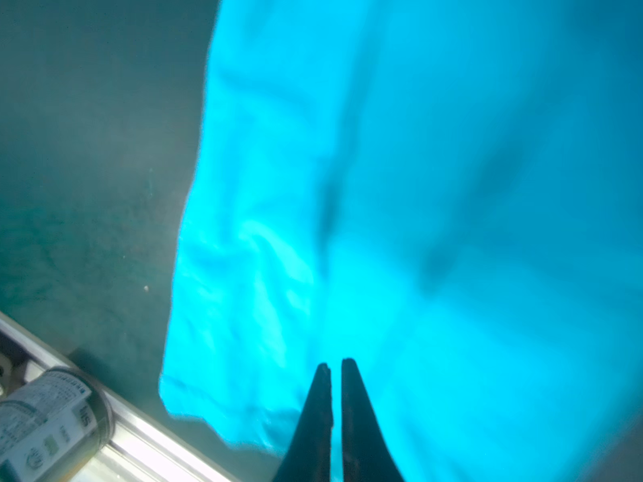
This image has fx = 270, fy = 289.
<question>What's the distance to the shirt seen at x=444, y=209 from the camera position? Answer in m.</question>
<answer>0.129 m.</answer>
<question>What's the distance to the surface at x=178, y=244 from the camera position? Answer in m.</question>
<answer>0.167 m.</answer>
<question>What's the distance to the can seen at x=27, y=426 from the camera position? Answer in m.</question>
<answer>0.185 m.</answer>
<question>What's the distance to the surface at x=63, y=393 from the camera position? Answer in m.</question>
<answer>0.204 m.</answer>
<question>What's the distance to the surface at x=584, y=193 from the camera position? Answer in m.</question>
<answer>0.115 m.</answer>
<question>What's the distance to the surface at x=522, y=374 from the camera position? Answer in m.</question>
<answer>0.143 m.</answer>
